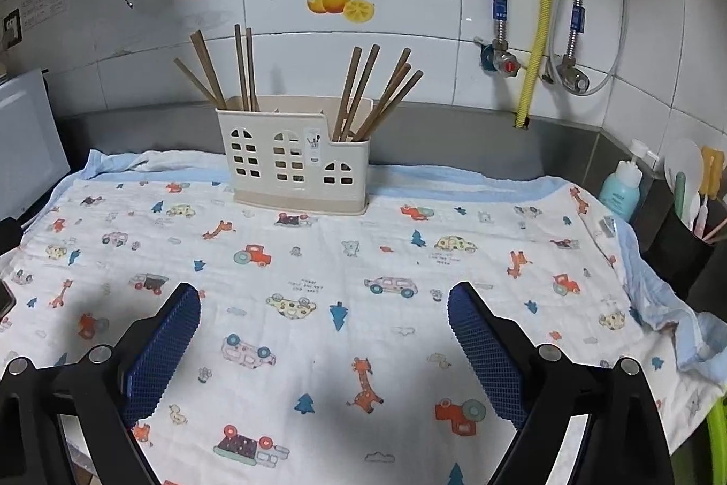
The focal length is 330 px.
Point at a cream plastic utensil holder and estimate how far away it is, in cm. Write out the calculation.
Location: (282, 157)
Edges: (289, 209), (294, 96)
Apparent size = sqrt((294 - 289)**2 + (209 - 96)**2) = 113 px
Physical size ~ 15.4 cm
Distance from the camera = focal length * physical size / apparent size = 330 * 15.4 / 113 = 45.0 cm
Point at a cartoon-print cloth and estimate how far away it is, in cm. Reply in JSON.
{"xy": [323, 393], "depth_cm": 24.0}
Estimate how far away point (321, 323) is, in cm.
30.0
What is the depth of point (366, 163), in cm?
40.7
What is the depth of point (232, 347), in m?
0.28
